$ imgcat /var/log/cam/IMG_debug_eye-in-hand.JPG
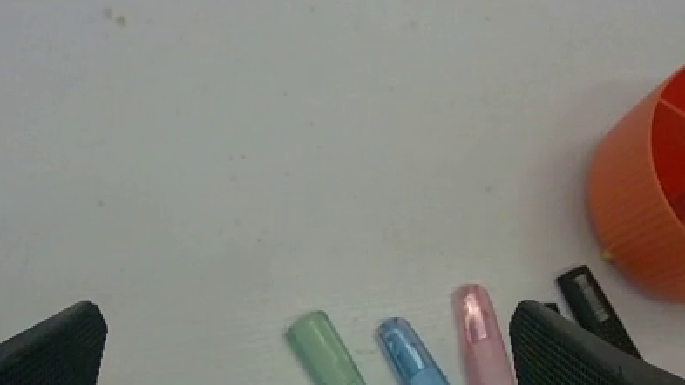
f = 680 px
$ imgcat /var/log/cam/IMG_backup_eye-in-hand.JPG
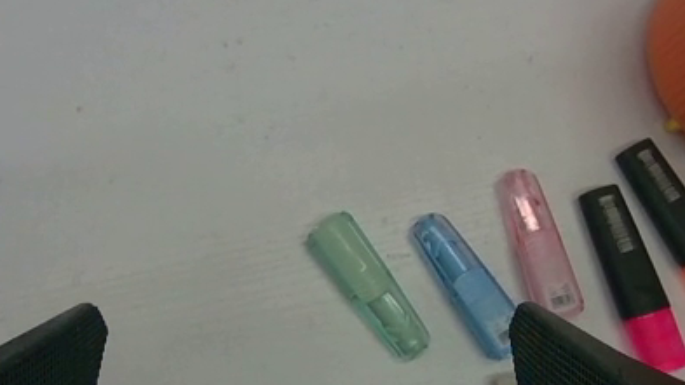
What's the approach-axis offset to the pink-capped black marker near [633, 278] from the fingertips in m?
0.145 m

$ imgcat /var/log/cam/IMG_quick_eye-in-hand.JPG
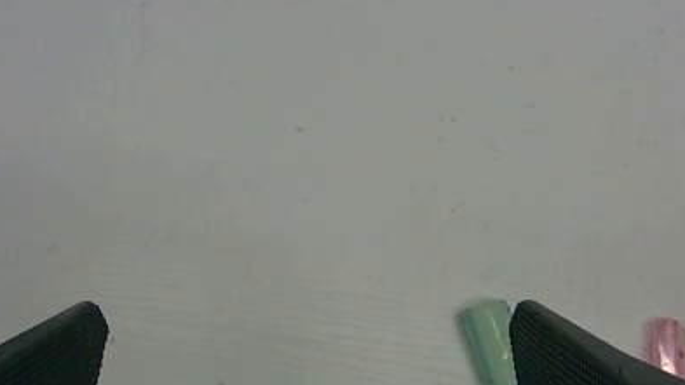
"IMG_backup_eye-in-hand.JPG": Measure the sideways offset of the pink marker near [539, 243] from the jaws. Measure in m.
right: 0.118 m

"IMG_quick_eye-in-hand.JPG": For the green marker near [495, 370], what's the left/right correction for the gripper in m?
right: 0.094 m

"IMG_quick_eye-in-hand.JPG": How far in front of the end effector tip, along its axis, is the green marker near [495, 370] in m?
0.109 m

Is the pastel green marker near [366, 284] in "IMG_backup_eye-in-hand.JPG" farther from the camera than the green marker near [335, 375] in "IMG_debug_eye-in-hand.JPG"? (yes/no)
no

